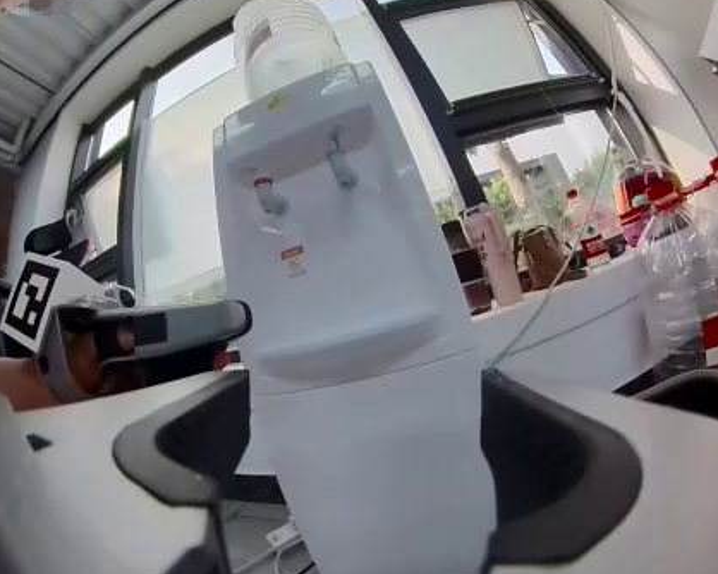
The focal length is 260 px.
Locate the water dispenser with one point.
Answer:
(347, 310)

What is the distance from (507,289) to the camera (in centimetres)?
59.9

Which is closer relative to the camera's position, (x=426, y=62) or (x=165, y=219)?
(x=426, y=62)

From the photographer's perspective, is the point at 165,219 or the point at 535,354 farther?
the point at 165,219

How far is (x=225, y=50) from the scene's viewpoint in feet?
3.76

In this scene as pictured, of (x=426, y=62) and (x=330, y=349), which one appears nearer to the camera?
(x=330, y=349)

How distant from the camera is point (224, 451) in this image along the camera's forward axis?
0.294ft

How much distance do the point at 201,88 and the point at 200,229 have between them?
945mm

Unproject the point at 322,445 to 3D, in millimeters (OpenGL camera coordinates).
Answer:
(-47, -209, -320)

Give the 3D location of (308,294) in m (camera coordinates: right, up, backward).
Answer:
(-0.068, -0.011, -0.350)

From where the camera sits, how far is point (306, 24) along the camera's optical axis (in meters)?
0.39

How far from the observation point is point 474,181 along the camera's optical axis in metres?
0.76

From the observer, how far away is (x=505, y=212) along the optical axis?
3.088ft

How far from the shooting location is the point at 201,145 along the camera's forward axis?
1118mm

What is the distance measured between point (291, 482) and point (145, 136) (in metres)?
2.00

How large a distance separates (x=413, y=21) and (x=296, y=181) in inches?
51.54

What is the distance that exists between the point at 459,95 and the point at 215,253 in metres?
1.26

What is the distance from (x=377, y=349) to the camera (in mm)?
287
